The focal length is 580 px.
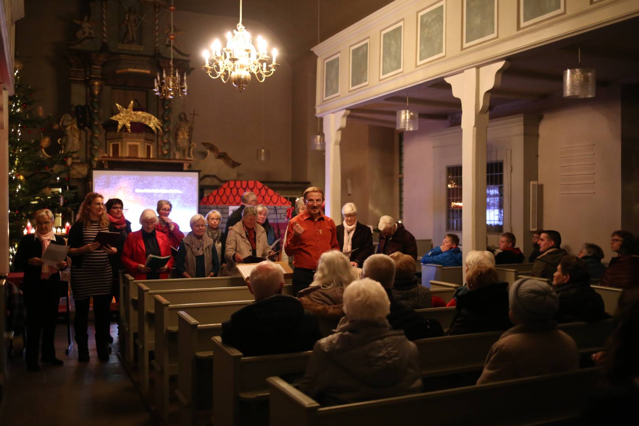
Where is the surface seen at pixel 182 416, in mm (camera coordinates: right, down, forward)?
(-841, 1245, 3547)

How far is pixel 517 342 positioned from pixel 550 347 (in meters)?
0.16

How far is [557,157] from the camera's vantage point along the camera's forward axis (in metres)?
8.69

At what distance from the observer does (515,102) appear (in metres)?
9.33

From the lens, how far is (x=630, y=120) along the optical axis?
25.1ft

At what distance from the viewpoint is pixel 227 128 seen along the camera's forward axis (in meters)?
14.3

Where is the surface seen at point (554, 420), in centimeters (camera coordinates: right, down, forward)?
(99, 87, 244)

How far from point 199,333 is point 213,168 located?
1072 centimetres

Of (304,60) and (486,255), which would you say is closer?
(486,255)

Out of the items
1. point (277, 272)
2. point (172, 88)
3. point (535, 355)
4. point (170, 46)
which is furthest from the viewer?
point (170, 46)

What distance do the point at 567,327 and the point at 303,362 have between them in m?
1.73

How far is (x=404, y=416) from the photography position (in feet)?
6.96

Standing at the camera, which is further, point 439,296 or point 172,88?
point 172,88

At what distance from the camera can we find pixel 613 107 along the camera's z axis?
7.73m

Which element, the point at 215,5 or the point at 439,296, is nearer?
the point at 439,296

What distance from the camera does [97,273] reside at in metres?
5.24

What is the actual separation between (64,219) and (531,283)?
11069 mm

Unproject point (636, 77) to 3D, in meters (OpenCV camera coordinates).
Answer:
(4.06, -1.73, 7.42)

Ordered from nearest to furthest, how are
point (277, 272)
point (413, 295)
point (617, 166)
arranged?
point (277, 272) < point (413, 295) < point (617, 166)

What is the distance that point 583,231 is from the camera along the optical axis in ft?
26.9

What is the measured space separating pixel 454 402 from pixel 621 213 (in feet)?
21.2

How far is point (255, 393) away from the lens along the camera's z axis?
9.19ft

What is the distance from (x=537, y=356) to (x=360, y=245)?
3750 mm
